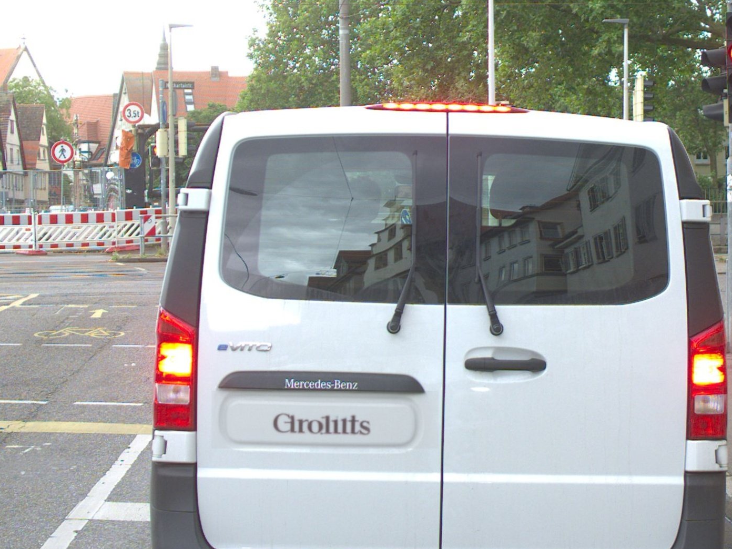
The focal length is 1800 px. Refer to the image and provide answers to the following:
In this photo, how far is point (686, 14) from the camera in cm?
4883

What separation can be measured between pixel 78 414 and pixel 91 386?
167 cm

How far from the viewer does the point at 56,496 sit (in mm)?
9495

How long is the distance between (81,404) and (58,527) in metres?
4.81

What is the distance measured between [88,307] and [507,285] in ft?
61.3

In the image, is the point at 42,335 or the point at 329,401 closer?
the point at 329,401

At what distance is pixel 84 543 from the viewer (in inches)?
329

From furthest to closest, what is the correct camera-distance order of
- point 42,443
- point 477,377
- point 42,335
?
1. point 42,335
2. point 42,443
3. point 477,377

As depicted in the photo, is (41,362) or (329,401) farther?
(41,362)

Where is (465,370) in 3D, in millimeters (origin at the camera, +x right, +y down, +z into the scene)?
(298, 286, 5401)

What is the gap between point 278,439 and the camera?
544 centimetres

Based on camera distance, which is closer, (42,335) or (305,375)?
(305,375)

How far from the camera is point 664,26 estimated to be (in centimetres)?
4873

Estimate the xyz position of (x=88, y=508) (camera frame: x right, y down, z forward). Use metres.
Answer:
(-1.41, 1.18, 9.23)

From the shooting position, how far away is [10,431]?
1196 cm

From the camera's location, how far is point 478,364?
5421 millimetres

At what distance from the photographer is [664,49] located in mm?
48420

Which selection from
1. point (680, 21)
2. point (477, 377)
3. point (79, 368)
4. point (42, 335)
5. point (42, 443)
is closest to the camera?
point (477, 377)

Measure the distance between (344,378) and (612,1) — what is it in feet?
119

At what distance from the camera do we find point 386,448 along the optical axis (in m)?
5.43

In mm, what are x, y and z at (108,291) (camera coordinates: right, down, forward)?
(-3928, 261, 27614)

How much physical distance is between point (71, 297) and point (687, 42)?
1065 inches

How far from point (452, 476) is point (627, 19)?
36951 mm
